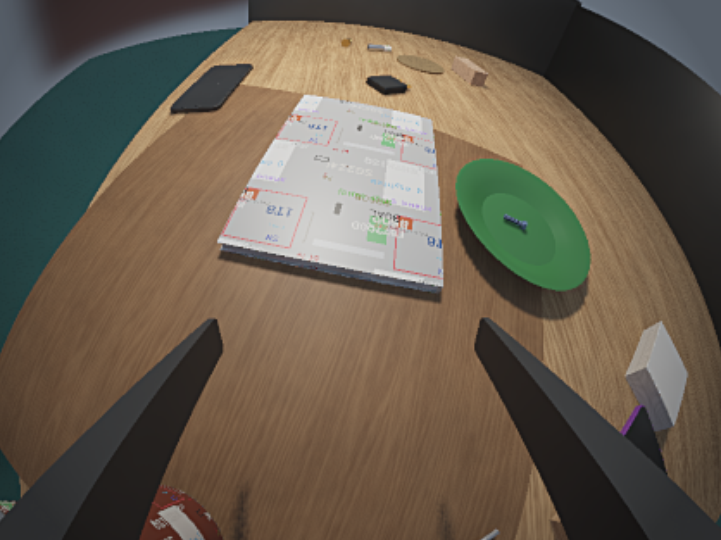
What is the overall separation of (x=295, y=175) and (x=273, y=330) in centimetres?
12.9

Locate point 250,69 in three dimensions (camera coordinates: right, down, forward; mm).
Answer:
(-168, -306, 354)

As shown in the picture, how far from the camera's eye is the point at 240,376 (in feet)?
0.50

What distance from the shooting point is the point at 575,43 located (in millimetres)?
530

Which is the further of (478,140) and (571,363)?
(478,140)

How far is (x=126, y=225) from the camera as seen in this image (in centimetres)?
19.0

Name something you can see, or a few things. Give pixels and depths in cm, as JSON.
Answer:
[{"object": "plug", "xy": [387, 85], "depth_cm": 34.9}, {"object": "phone", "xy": [211, 88], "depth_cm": 30.5}, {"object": "book", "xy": [345, 197], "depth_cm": 22.3}, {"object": "box", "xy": [656, 376], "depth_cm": 15.7}, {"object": "plate", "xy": [533, 202], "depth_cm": 27.2}, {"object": "coaster", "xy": [418, 68], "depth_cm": 44.3}]

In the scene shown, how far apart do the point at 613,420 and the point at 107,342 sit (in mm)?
397

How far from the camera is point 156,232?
19.2 cm

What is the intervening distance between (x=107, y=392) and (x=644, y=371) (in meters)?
0.42

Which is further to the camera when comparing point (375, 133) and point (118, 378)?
point (375, 133)

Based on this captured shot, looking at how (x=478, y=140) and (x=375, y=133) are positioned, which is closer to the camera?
(x=375, y=133)

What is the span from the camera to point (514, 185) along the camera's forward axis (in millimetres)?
276

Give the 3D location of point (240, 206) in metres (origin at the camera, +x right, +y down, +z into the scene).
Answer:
(-0.090, -0.048, 0.204)

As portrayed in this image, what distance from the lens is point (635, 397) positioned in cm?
17.5

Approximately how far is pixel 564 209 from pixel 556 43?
2.819 ft

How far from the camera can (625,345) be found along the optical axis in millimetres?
203

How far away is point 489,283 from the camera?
0.704 feet
